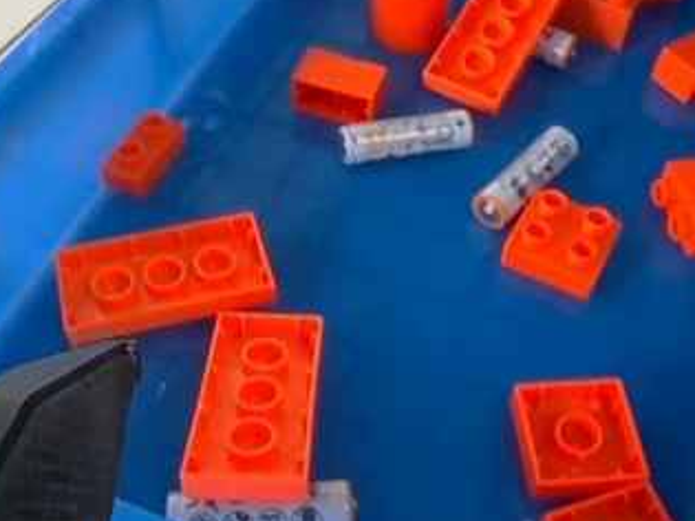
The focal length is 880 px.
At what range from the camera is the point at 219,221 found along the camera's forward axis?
255mm

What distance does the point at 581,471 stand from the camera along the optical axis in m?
0.214

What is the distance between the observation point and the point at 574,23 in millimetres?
334

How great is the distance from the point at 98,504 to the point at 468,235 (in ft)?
0.654

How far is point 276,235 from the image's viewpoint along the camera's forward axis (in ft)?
0.883

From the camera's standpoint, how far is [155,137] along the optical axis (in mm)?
278

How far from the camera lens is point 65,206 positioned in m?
0.260

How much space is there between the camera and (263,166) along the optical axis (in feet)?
0.942

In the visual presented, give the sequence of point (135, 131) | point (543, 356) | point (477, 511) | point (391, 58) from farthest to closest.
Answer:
point (391, 58), point (135, 131), point (543, 356), point (477, 511)

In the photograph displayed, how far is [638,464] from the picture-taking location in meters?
0.211

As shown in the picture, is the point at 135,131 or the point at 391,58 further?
the point at 391,58

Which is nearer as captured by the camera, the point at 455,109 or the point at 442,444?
the point at 442,444

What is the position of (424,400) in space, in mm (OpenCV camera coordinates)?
(21, 39, 234)

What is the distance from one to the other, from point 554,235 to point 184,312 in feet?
0.369

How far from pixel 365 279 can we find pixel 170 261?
0.057 meters

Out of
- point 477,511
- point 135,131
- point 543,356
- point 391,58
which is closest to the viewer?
point 477,511

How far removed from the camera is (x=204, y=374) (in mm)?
217

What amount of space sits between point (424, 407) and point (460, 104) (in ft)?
0.403

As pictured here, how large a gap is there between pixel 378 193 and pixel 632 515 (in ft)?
0.420

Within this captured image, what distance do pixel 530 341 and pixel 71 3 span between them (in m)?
0.162

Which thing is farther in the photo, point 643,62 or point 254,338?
point 643,62

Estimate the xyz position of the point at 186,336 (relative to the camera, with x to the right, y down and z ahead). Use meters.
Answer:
(-0.045, 0.022, 0.242)

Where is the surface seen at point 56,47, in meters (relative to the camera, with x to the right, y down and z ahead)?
(-0.080, -0.058, 0.241)
